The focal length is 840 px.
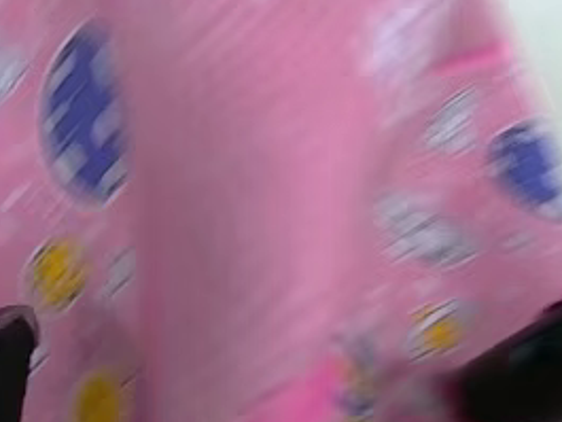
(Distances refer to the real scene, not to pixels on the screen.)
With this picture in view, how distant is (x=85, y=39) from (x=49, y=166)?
0.060 feet

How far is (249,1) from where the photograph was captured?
0.102 meters

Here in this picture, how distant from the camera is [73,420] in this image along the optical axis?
0.110 metres

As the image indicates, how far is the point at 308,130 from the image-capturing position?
95mm

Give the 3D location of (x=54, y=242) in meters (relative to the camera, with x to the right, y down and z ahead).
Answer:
(-0.031, 0.004, 0.115)

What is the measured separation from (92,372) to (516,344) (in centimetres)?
6.1

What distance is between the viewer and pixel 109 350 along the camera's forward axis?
11.0 cm

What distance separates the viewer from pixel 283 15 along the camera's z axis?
102 mm

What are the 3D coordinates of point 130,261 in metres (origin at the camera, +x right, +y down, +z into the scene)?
(-0.020, 0.007, 0.109)

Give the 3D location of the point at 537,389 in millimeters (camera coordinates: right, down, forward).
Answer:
(36, 25, 118)

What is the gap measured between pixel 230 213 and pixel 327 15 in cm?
3.0

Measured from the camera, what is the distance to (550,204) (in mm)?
164

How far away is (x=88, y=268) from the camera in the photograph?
4.45 inches

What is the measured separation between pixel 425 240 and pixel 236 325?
0.075 m

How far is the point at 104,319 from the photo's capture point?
11.1cm

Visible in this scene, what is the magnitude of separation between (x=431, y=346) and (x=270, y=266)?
2.70 inches

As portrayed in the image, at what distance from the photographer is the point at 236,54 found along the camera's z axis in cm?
9.9
